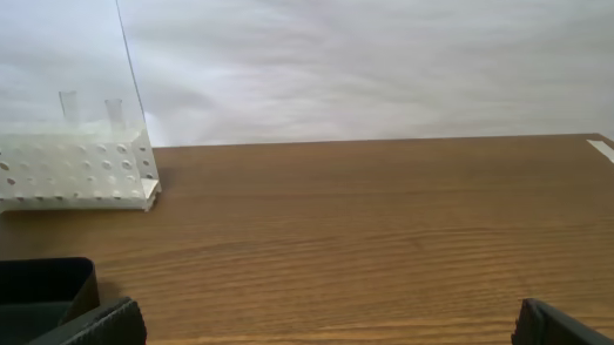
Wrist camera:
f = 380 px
the black tray seen at (13, 293) sideways distance from gripper: left 27.4 cm
L/R of the rack seen at (66, 171) w.r.t. gripper: left
depth at the rack seen at (66, 171): 42.4 cm
